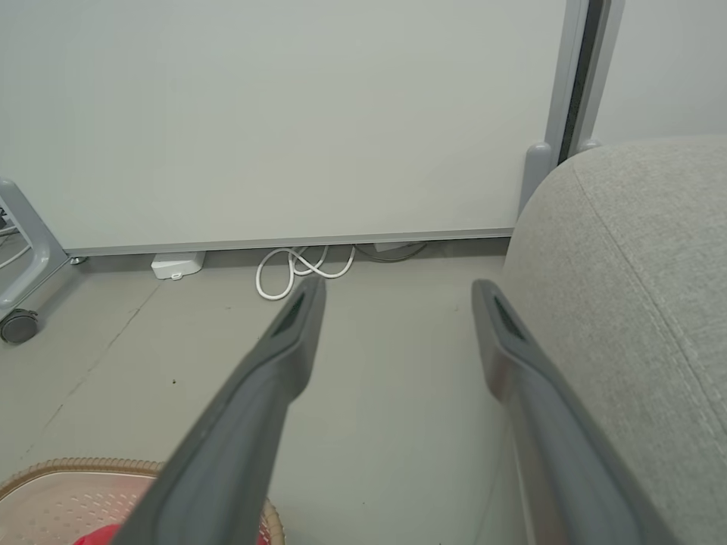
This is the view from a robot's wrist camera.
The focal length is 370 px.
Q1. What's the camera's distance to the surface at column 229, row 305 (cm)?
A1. 72.6

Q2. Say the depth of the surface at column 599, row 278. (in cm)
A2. 21.2

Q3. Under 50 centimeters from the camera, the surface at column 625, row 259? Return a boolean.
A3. True

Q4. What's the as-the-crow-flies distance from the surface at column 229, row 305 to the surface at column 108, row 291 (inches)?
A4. 11.4

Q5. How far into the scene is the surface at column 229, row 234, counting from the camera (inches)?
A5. 29.2

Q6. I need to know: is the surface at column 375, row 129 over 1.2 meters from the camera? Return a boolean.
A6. False

